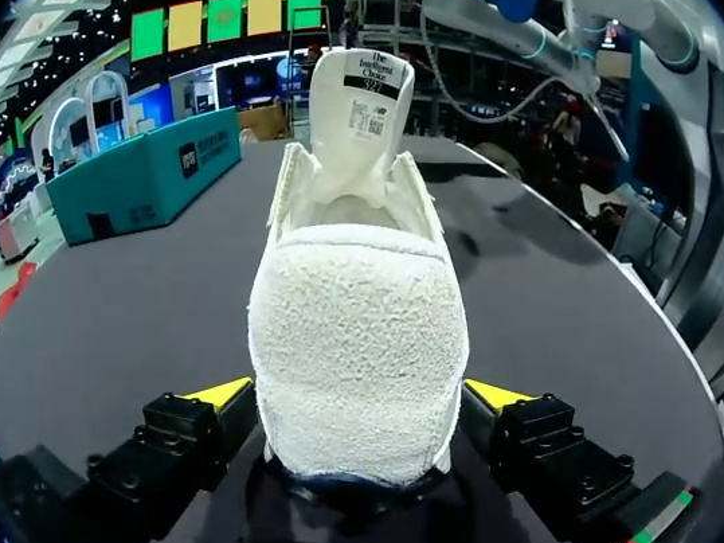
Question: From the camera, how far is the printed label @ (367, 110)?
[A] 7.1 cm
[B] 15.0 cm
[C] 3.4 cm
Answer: [B] 15.0 cm

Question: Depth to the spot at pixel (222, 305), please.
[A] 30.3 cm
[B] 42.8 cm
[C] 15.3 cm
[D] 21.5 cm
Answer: [D] 21.5 cm

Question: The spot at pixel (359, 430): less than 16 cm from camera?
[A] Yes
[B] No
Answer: [A] Yes

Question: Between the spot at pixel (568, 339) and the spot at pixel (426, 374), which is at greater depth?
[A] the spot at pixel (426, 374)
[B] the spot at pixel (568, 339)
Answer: [B] the spot at pixel (568, 339)

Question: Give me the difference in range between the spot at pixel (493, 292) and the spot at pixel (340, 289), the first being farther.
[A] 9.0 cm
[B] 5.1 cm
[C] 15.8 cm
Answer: [C] 15.8 cm

